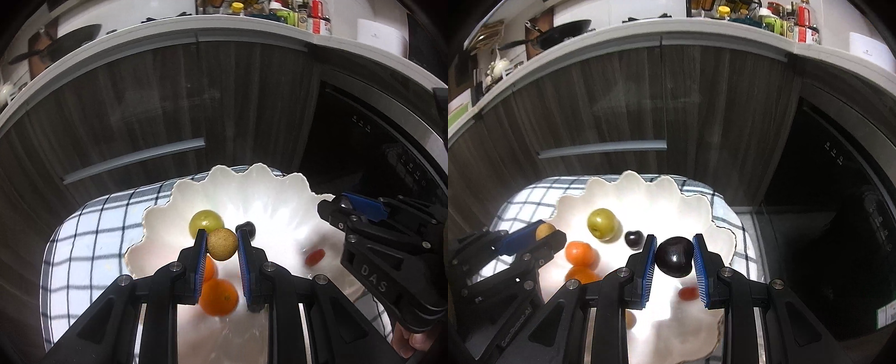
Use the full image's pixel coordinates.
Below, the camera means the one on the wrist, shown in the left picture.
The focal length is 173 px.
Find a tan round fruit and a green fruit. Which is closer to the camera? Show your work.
Tan round fruit: pixel (221, 243), depth ≈ 10.8 cm
Green fruit: pixel (205, 222), depth ≈ 21.3 cm
Comparison: 10.8 < 21.3
Closer to the camera: tan round fruit
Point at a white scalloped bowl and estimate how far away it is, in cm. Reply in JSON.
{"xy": [280, 196], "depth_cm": 25.3}
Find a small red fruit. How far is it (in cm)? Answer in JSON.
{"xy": [315, 256], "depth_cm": 19.8}
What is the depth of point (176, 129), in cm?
49.5
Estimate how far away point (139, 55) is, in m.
0.30
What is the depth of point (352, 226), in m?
0.09
